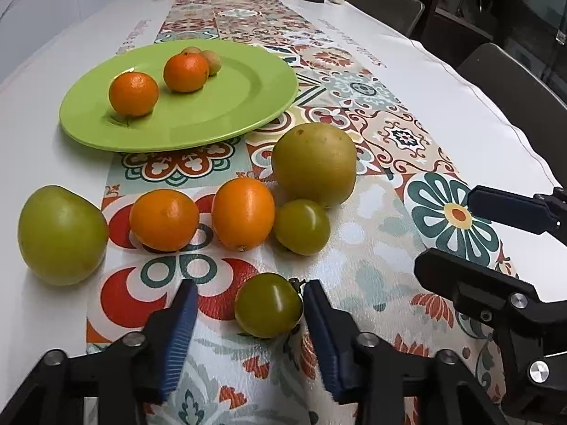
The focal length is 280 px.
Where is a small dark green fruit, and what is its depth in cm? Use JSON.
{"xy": [268, 306], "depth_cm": 10.7}
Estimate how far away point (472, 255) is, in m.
0.150
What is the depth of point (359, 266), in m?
0.144
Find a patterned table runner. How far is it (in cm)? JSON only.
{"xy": [207, 422], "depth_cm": 9.4}
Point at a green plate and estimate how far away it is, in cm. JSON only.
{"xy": [253, 105], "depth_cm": 20.9}
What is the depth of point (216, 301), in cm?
12.8
